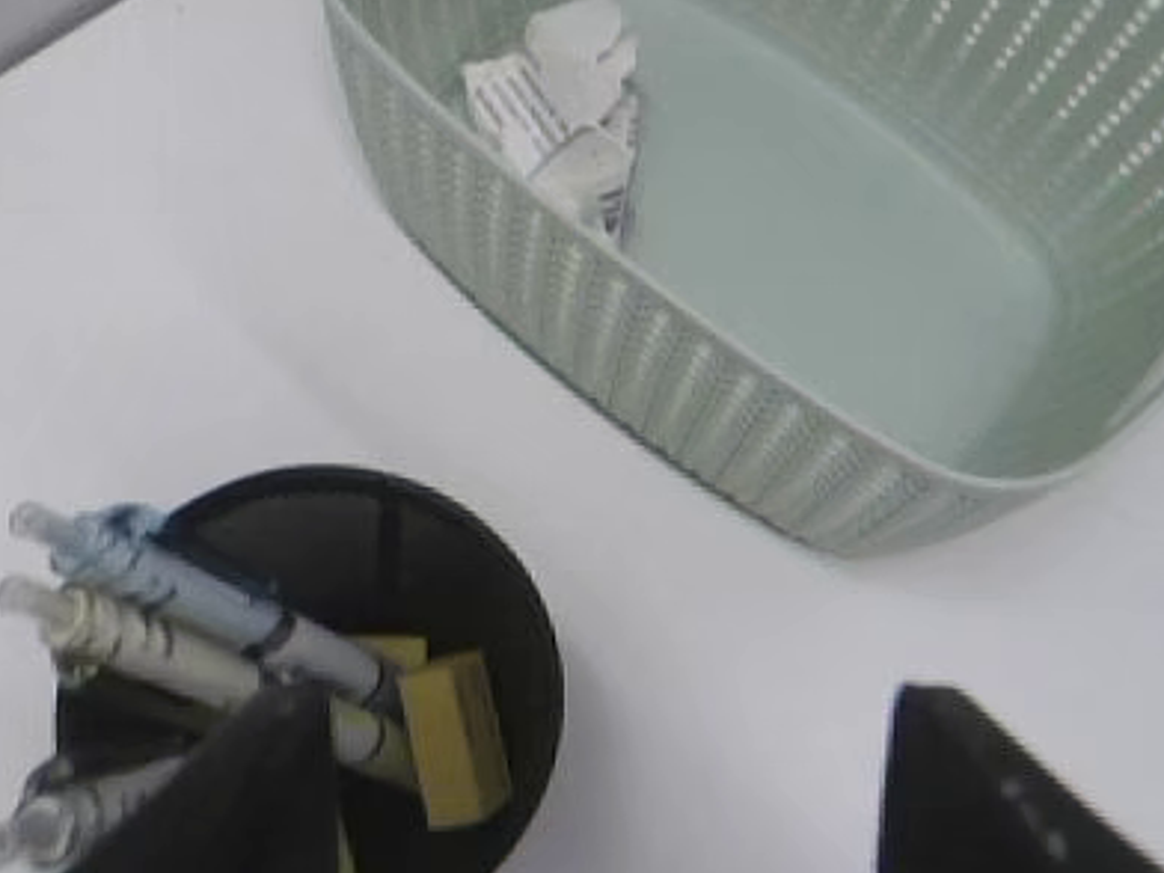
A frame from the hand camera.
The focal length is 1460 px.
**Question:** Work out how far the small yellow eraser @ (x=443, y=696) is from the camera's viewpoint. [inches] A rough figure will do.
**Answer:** approximately 11 inches

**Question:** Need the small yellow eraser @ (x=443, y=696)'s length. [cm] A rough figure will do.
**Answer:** approximately 3 centimetres

